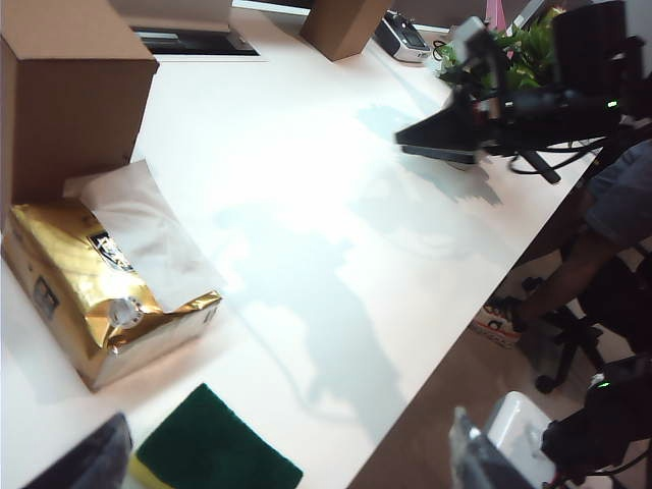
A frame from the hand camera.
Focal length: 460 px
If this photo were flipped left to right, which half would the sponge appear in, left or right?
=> right
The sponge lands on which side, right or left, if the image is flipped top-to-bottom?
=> left
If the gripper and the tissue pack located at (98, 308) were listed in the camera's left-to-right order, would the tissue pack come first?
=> yes
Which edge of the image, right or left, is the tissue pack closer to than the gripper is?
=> left
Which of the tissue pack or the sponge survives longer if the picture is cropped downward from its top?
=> the sponge
